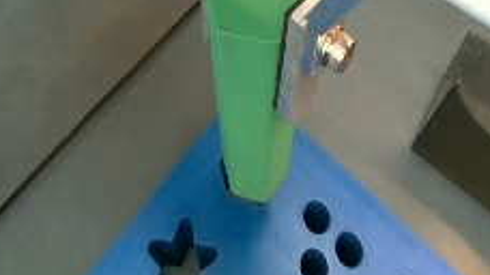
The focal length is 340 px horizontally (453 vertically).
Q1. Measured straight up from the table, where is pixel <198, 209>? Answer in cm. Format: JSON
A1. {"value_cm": 4.9}

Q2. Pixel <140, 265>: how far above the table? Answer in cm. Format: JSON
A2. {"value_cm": 4.9}

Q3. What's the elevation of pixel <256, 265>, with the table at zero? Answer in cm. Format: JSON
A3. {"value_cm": 5.0}

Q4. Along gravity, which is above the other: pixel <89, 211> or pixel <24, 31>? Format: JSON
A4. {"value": "pixel <24, 31>"}

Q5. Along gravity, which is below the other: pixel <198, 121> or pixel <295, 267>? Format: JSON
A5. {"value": "pixel <198, 121>"}

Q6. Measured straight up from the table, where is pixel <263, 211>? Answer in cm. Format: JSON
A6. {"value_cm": 5.0}

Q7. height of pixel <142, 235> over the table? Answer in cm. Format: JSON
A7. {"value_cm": 5.0}

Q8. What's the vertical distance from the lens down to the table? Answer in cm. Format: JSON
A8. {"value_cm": 27.7}

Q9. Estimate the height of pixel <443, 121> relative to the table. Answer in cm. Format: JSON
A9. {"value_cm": 4.4}

